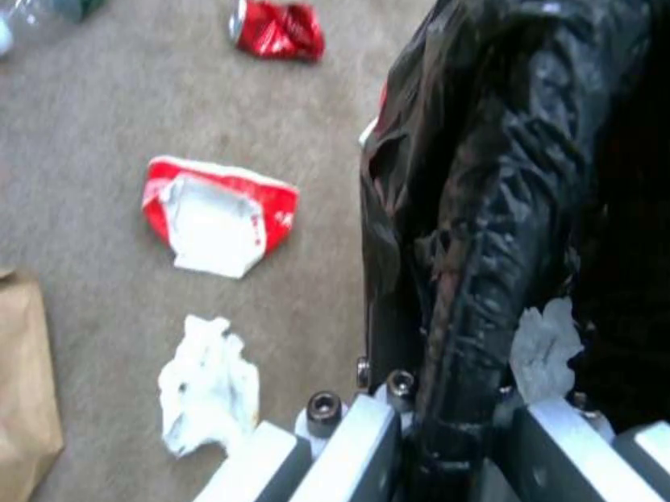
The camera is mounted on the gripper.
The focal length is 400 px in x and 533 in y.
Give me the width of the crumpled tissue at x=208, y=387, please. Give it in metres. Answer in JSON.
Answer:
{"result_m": 0.090}
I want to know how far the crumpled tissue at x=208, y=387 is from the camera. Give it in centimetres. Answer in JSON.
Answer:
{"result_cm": 37.0}
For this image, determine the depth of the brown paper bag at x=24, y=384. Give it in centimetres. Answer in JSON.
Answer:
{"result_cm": 31.1}
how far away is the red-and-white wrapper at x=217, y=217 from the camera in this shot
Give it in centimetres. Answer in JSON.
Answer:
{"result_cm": 41.1}
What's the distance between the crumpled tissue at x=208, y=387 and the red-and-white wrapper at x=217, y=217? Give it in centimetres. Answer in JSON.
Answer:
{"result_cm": 13.2}
